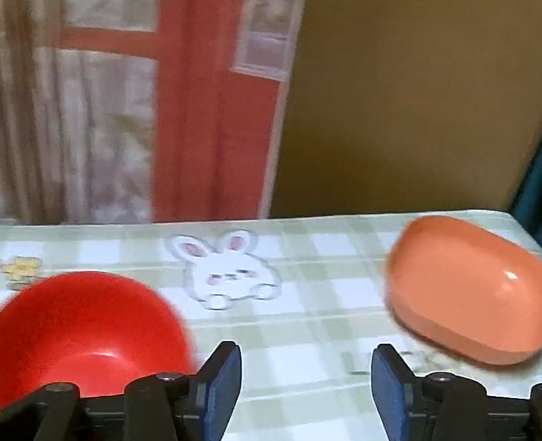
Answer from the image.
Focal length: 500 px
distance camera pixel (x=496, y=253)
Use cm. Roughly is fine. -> 42
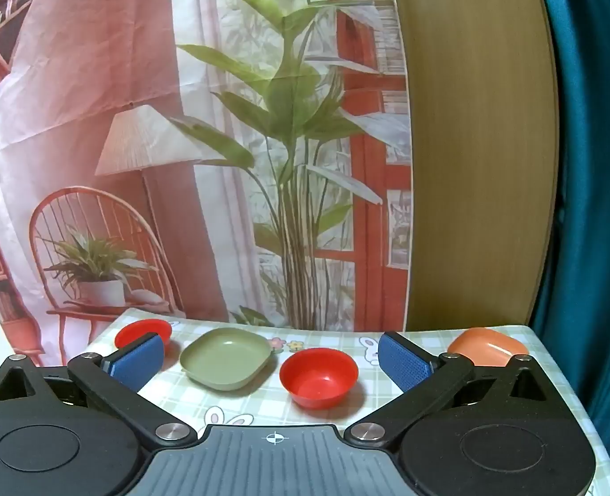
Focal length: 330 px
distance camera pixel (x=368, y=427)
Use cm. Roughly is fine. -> 6
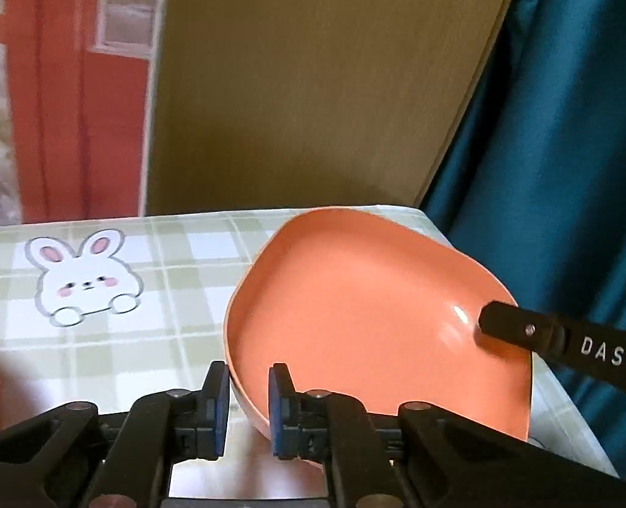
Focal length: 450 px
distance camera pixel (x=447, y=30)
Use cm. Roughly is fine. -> 36
